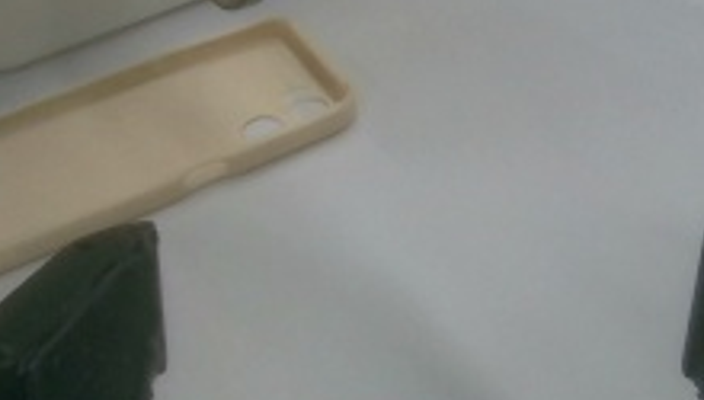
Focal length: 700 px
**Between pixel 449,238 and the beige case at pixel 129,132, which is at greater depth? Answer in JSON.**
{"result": "beige case at pixel 129,132"}

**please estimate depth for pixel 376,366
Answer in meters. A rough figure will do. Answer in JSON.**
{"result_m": 0.21}

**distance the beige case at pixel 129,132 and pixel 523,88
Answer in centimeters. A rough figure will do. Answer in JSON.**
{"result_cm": 16}

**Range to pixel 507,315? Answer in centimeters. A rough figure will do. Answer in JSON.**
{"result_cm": 22}

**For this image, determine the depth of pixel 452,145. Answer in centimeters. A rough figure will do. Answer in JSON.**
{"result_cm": 27}

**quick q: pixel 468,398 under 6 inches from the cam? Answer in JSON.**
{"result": false}

